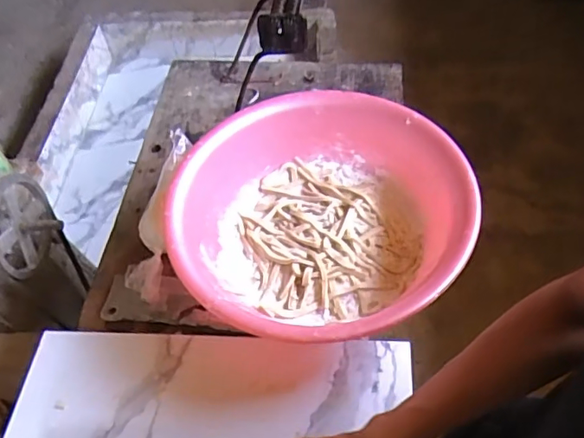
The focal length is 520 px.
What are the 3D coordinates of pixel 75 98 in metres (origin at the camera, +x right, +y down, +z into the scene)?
(-0.882, -0.495, 2.191)

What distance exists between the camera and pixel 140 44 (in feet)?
8.222

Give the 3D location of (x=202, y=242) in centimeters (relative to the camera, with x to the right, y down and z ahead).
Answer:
(-12.6, 3.3, 75.1)

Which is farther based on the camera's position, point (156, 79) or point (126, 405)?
point (156, 79)

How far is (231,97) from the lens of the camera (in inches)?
41.30

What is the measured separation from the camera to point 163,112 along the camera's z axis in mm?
1021

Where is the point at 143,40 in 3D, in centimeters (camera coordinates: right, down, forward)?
(-69.4, -83.8, 248.3)

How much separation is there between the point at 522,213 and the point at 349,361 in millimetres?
1415

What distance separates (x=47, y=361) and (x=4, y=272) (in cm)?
34.2

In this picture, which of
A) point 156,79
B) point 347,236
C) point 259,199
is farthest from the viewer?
point 156,79

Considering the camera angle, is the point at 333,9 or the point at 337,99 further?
the point at 333,9

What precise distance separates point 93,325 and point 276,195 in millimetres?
335

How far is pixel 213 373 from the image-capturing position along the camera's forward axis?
688 millimetres

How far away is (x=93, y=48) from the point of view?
2.407 meters

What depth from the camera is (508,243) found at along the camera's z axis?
181.4 centimetres

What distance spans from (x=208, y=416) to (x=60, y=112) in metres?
1.769

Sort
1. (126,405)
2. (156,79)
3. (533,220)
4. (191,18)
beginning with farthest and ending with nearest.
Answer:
(156,79), (191,18), (533,220), (126,405)

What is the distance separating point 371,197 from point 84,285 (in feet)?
2.703

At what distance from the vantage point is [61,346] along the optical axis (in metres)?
0.731

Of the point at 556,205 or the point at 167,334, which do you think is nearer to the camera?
the point at 167,334

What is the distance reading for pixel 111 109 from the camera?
2.367 metres

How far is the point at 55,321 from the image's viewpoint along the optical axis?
118.9 centimetres

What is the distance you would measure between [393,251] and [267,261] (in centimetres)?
19.0
